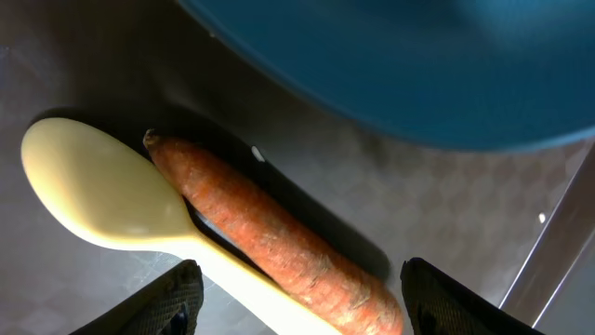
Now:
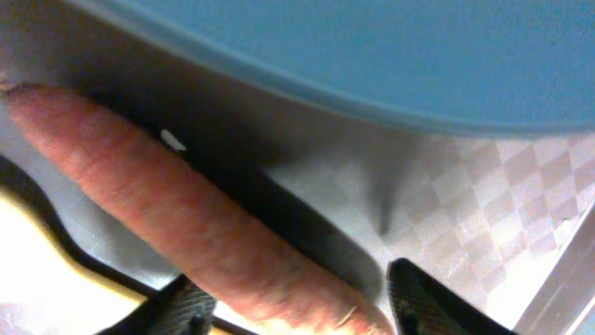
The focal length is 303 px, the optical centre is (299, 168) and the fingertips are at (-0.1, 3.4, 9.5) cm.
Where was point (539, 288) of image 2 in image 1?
[520, 274]
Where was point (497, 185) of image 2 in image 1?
[487, 186]
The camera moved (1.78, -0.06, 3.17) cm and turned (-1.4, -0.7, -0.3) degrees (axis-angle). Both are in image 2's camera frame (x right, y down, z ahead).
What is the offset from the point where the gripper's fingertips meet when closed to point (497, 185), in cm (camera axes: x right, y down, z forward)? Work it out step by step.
Match in image 1: (487, 186)
Lens distortion: small
With the camera's turn undone = (487, 186) rotated by (1.4, 0.7, 0.3) degrees = (492, 180)
Parallax in x = 492 - 497 = -5 px, too small to triangulate
Depth ~ 10.7 cm
Right of the camera = (x - centre x) * depth / focal length = (497 - 299) * 10.7 / 303 = 7.0 cm
Down from the camera = (y - centre y) * depth / focal length = (185 - 168) * 10.7 / 303 = 0.6 cm
Offset = (right, down, depth) - fingertips = (7.0, 0.6, 10.7) - (-0.1, 3.4, 9.5) = (7.1, -2.8, 1.2) cm
Between the fingers? no
